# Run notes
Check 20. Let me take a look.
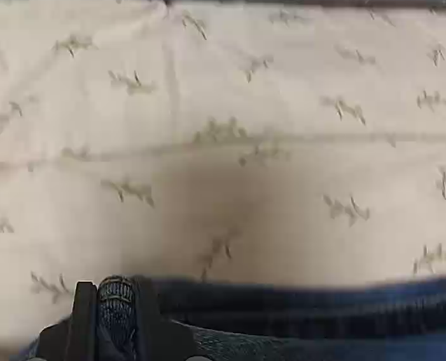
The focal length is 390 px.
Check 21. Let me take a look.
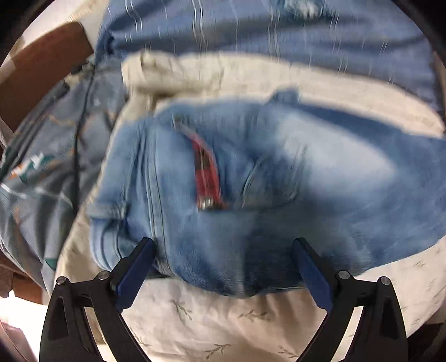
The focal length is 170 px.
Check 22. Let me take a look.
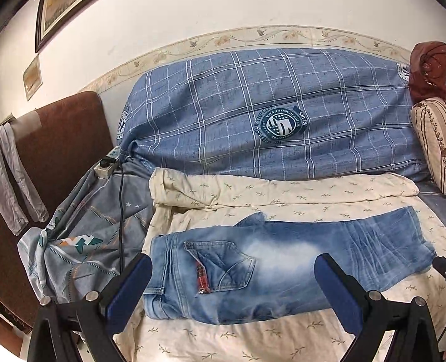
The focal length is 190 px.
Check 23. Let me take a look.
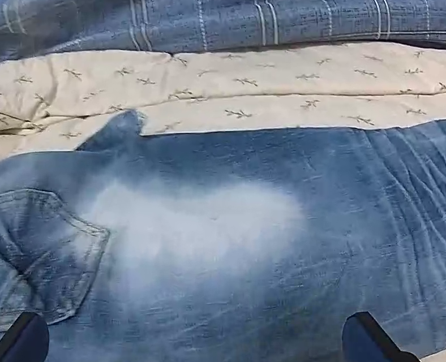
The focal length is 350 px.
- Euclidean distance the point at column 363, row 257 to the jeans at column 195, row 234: 107 millimetres
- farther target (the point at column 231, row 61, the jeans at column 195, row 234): the point at column 231, row 61
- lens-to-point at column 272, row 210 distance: 230 millimetres
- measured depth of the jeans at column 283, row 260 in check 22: 320 millimetres
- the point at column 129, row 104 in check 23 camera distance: 368 millimetres
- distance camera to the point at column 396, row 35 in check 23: 404 millimetres
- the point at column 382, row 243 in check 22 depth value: 268 millimetres
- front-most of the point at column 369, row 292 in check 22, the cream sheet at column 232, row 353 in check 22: the point at column 369, row 292 in check 22
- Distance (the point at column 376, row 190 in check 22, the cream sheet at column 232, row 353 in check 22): 524 millimetres
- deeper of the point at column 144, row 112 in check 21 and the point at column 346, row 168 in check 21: the point at column 144, row 112 in check 21
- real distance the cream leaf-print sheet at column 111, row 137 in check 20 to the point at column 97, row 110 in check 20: 18 millimetres
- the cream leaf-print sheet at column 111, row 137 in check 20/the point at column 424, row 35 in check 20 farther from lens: the point at column 424, row 35 in check 20
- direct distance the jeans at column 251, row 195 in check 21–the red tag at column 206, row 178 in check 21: 34 millimetres
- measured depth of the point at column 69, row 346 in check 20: 77 millimetres
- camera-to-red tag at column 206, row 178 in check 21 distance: 122 millimetres
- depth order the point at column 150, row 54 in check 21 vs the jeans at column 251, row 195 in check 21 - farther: the point at column 150, row 54 in check 21
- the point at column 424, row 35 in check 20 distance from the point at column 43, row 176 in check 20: 268 millimetres
